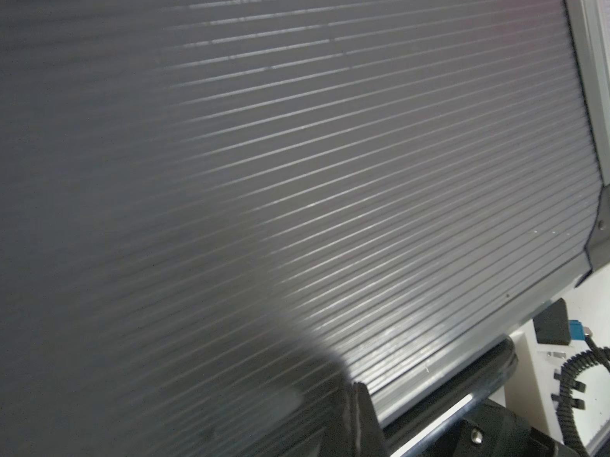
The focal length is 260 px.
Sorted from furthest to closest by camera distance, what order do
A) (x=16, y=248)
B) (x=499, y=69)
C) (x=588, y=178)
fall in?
(x=588, y=178) → (x=499, y=69) → (x=16, y=248)

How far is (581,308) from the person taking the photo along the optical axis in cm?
26.8

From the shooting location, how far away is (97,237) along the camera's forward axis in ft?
0.231

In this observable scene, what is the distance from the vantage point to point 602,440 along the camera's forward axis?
0.817 ft

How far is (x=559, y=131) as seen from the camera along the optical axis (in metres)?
0.127

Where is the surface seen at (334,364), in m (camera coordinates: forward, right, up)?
(0.102, 0.012, -0.051)

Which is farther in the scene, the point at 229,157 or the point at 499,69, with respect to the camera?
the point at 499,69

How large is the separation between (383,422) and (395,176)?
3.77 inches

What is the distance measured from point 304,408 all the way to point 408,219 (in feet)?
0.265

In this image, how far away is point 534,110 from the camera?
12.1cm

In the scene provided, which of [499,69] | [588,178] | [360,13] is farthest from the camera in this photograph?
[588,178]

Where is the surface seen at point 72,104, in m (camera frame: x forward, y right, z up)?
(0.067, -0.055, 0.028)

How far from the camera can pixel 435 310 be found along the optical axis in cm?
10.6

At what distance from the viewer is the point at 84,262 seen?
0.230ft

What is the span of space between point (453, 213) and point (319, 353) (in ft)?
0.250

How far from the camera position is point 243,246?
8.2cm

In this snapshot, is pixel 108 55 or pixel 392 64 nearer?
pixel 108 55

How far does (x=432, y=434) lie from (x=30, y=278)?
0.483 feet

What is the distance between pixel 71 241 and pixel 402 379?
0.121m

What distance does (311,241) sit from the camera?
3.50 inches

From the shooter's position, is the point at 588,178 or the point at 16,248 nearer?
the point at 16,248

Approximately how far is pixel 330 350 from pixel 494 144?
0.362ft

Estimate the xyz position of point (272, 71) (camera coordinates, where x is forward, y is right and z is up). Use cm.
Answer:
(8.2, -0.9, 4.5)
